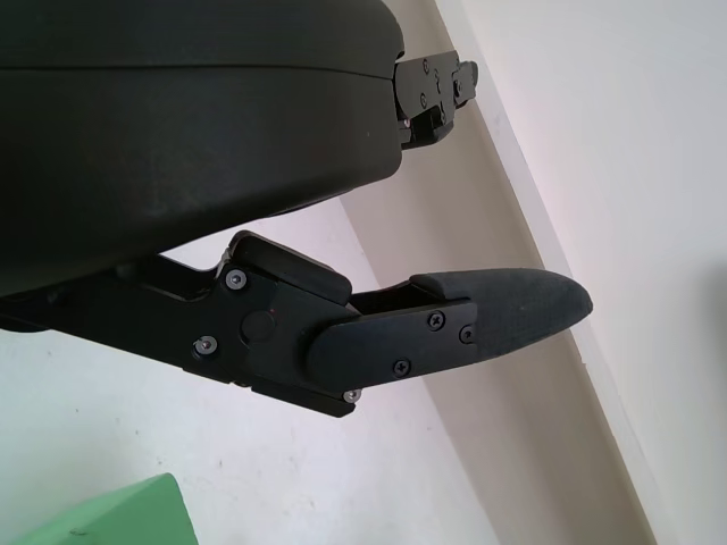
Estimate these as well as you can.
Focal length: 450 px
The depth of the surface at (304, 527) exceeds that of the surface at (231, 494) by 3.8 cm.
The depth of the surface at (298, 458) exceeds that of the surface at (114, 355) by 7.9 cm.
The depth of the surface at (337, 470) exceeds that of the surface at (275, 496) by 5.7 cm.
The range from the camera to the surface at (277, 502) is 25.2 cm.
